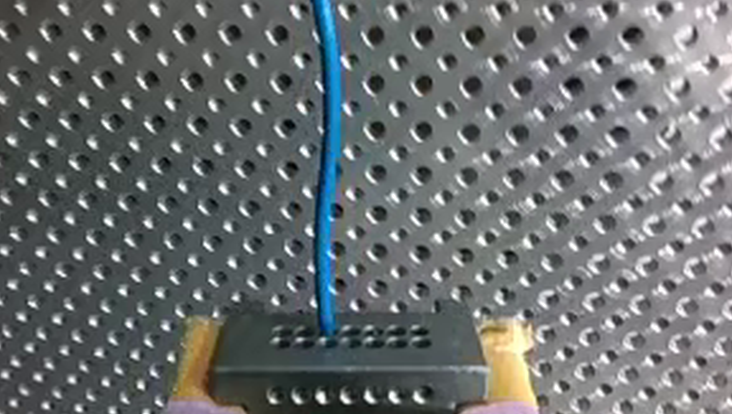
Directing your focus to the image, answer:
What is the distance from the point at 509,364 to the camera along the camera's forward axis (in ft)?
0.399

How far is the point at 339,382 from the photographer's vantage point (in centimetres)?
11.2

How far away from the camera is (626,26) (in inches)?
11.88

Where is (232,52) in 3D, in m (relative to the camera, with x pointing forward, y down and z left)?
(0.325, -0.066, 0.057)

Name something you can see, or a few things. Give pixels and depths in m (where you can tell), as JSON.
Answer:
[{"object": "black connector", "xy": [349, 364], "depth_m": 0.112}, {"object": "blue cable", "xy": [329, 163]}]

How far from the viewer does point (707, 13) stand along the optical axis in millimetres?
296

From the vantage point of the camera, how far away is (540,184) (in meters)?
0.334

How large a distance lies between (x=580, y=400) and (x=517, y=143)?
0.143m

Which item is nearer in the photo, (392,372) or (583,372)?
(392,372)

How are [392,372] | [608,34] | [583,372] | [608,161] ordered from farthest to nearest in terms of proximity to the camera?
1. [583,372]
2. [608,161]
3. [608,34]
4. [392,372]

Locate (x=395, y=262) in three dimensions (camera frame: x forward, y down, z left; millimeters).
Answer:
(360, 26, -14)

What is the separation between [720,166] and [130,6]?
25.3 cm

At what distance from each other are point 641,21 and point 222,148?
18.3 centimetres

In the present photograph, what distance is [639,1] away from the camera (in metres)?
0.297

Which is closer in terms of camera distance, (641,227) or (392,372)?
(392,372)

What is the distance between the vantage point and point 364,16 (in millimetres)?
312

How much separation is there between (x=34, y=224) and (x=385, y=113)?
0.608 ft

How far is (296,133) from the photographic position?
33.7 cm
